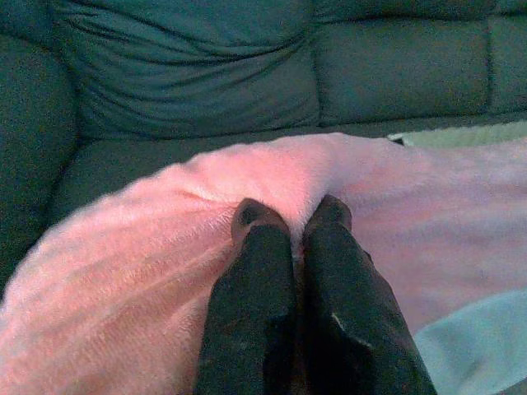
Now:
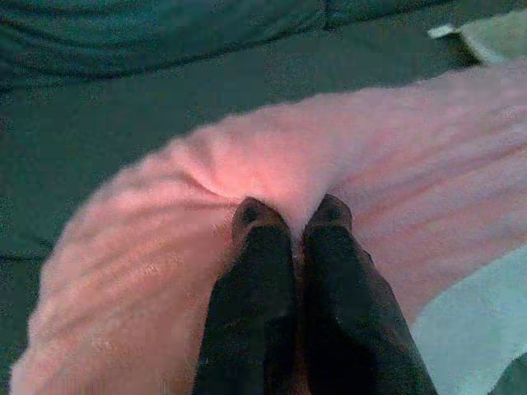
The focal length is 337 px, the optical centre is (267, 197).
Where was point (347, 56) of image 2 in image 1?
hidden
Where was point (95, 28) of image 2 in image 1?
[167, 108]
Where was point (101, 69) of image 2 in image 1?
[165, 132]
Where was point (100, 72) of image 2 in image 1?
[164, 134]
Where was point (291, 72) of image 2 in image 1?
hidden
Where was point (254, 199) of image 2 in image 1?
moved
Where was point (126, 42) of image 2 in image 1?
[184, 118]
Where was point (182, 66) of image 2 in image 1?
[216, 137]
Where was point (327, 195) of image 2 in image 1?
on the gripper
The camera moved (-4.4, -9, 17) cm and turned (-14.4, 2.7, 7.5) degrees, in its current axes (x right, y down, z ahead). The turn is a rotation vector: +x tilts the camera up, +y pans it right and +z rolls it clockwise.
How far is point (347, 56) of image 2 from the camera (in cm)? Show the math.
In image 1: hidden, so can't triangulate
Estimated depth ~ 43.6 cm
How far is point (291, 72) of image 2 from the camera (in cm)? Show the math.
In image 1: hidden, so can't triangulate
Estimated depth ~ 40.8 cm
